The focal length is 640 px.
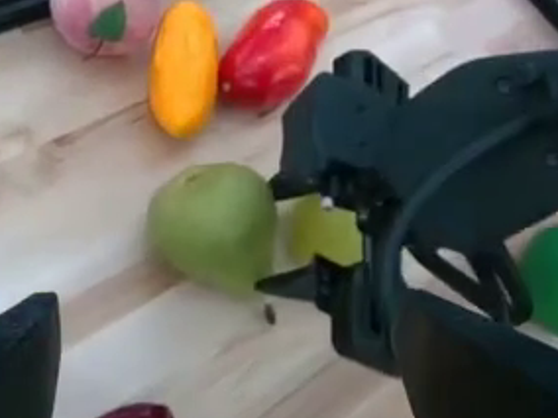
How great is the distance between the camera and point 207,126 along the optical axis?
0.484 m

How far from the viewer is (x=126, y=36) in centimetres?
43.0

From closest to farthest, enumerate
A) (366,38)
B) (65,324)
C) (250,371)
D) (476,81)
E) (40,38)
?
1. (476,81)
2. (65,324)
3. (250,371)
4. (40,38)
5. (366,38)

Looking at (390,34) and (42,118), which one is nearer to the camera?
(42,118)

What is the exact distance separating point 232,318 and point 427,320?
33.7 centimetres

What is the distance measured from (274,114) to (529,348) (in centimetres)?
43.9

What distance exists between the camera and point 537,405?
76 mm

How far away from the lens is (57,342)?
100 mm

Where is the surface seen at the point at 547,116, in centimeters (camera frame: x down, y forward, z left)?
(-3.0, 22.3, -8.5)

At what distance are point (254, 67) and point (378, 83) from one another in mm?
123

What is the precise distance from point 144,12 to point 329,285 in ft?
0.751

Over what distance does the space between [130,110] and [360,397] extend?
0.848 feet

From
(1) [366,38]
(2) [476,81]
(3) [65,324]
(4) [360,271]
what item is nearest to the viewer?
(2) [476,81]

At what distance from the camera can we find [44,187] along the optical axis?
409 mm

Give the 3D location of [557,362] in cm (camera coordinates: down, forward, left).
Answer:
(1.9, 8.3, -3.3)

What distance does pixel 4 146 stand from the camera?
0.409m

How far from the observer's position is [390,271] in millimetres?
300

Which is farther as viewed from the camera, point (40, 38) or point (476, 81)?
point (40, 38)

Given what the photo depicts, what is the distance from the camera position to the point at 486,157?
23.7 centimetres

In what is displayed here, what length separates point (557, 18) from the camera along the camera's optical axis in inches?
28.10

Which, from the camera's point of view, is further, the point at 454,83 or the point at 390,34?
the point at 390,34

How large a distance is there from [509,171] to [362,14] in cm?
41.1

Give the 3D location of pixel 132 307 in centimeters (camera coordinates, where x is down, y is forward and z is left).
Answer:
(6.3, 40.0, 9.4)
